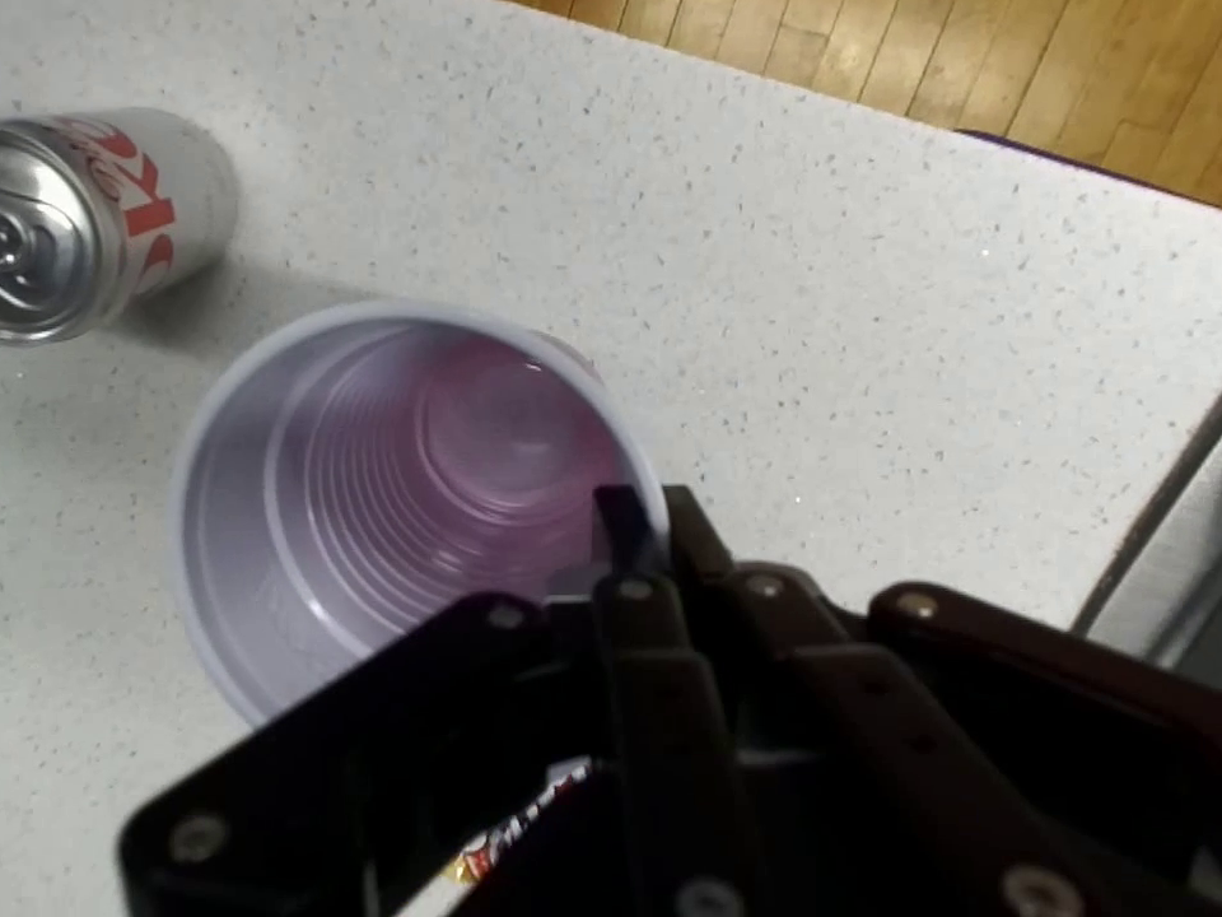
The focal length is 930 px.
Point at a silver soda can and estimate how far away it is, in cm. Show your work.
Position in the image: (65, 212)
Endpoints: (54, 117), (78, 334)
Size in the image = sqrt((78 - 54)^2 + (334 - 117)^2) = 218 px
Actual size ≈ 5.5 cm
Distance from the camera = focal length * actual size / size in the image = 930 * 5.5 / 218 = 23.5 cm
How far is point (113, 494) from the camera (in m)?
0.377
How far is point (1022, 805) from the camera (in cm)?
7.8
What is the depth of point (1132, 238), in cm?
30.4
